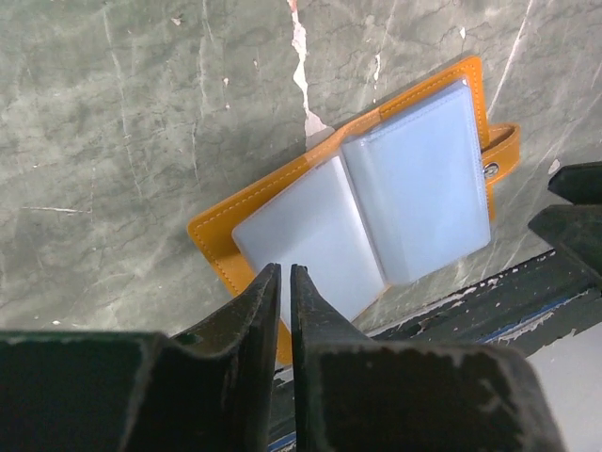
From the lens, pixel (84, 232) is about 142 millimeters away.
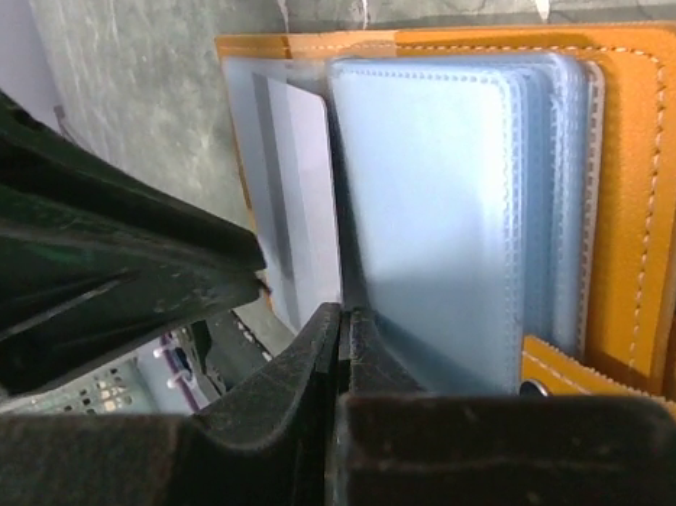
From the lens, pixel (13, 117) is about 170 millimeters away.
